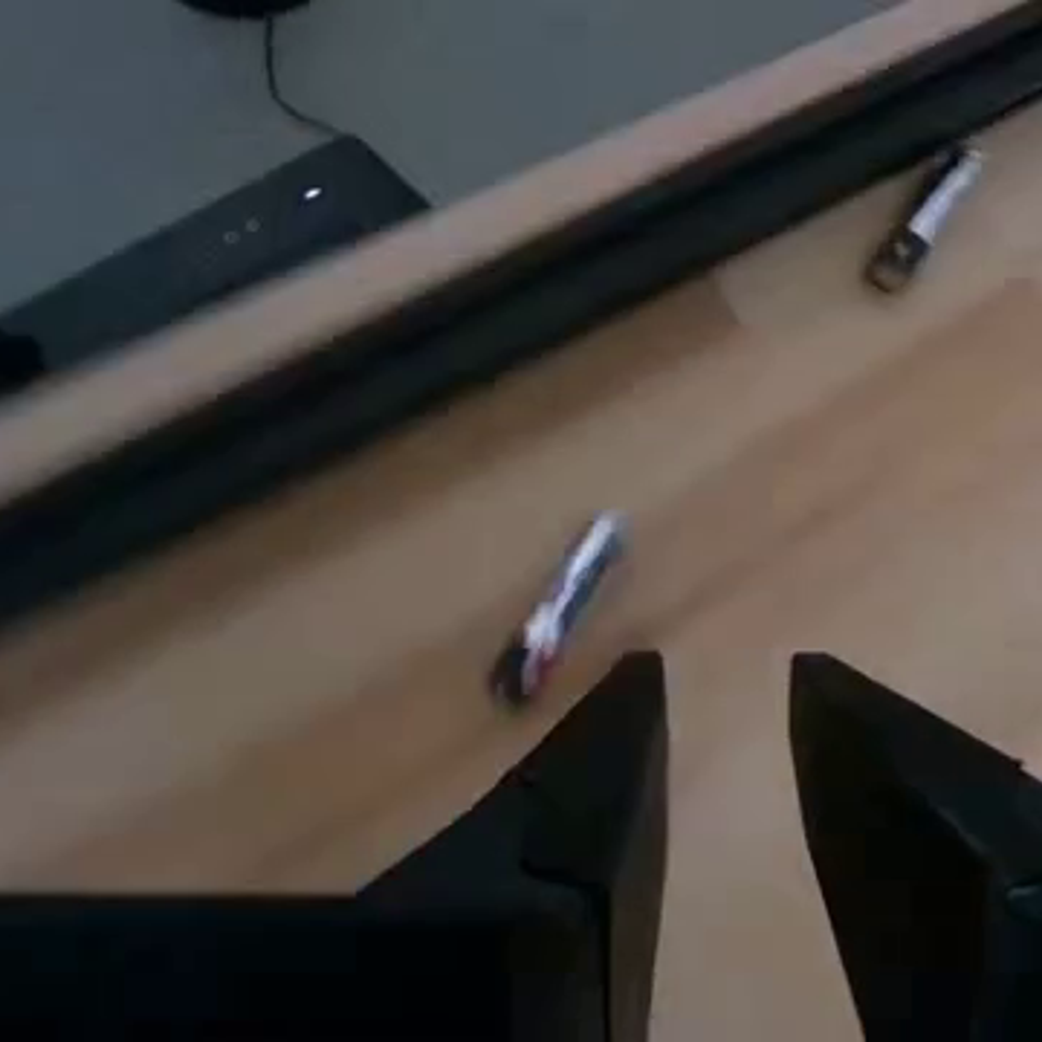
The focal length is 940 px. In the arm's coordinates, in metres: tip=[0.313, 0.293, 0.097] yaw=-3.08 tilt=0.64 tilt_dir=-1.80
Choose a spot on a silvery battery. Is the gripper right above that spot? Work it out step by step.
Silvery battery: pixel (554, 612)
Going straight down, the gripper lands at: (598, 731)
Offset right in the image ≈ -0.011 m
Offset up in the image ≈ 0.024 m
Image right, in the arm's axes = (cos(yaw), sin(yaw)) = (cos(-3.08), sin(-3.08)) = (-0.998, -0.062)
Image up, in the arm's axes = (-sin(yaw), cos(yaw)) = (0.062, -0.998)
Move = offset right × image right + offset up × image up = -0.011 × (-0.998, -0.062) + 0.024 × (0.062, -0.998) = (0.012, -0.023) m
Target = tip + move = (0.313, 0.293) + (0.012, -0.023) = (0.325, 0.270) m
Distance to move = √(0.012² + (-0.023)²) = 0.026 m
Lined up (within 0.02 m)? 0.026 ≥ 0.02, so no
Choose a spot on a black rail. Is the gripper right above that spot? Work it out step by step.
Black rail: pixel (435, 322)
Going straight down, the gripper lands at: (598, 731)
Offset right in the image ≈ -0.037 m
Offset up in the image ≈ 0.078 m
Image right, in the arm's axes = (cos(yaw), sin(yaw)) = (cos(-3.08), sin(-3.08)) = (-0.998, -0.062)
Image up, in the arm's axes = (-sin(yaw), cos(yaw)) = (0.062, -0.998)
Move = offset right × image right + offset up × image up = -0.037 × (-0.998, -0.062) + 0.078 × (0.062, -0.998) = (0.042, -0.076) m
Target = tip + move = (0.313, 0.293) + (0.042, -0.076) = (0.355, 0.217) m
Distance to move = √(0.042² + (-0.076)²) = 0.087 m
Lined up (within 0.02 m)? 0.087 ≥ 0.02, so no
